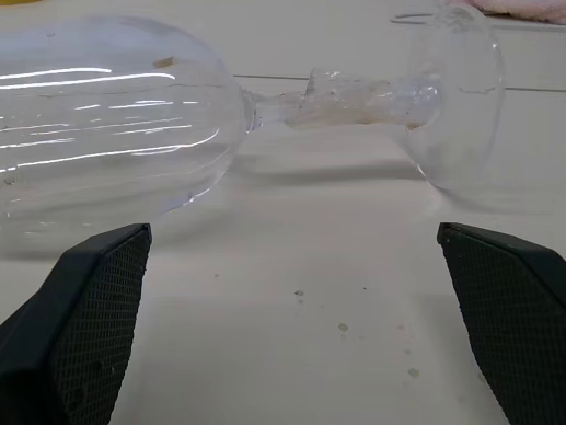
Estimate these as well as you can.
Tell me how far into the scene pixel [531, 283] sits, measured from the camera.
74 millimeters.

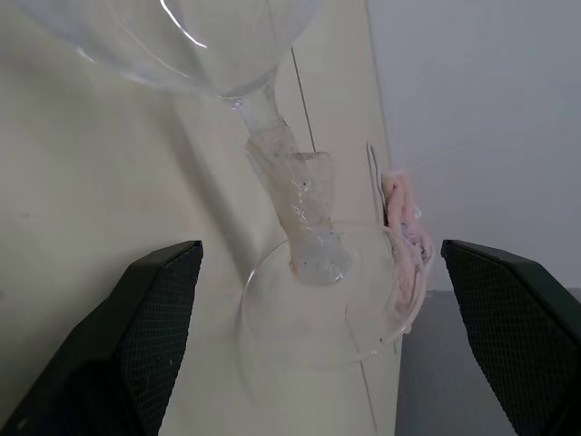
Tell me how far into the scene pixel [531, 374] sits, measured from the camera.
66 millimeters.

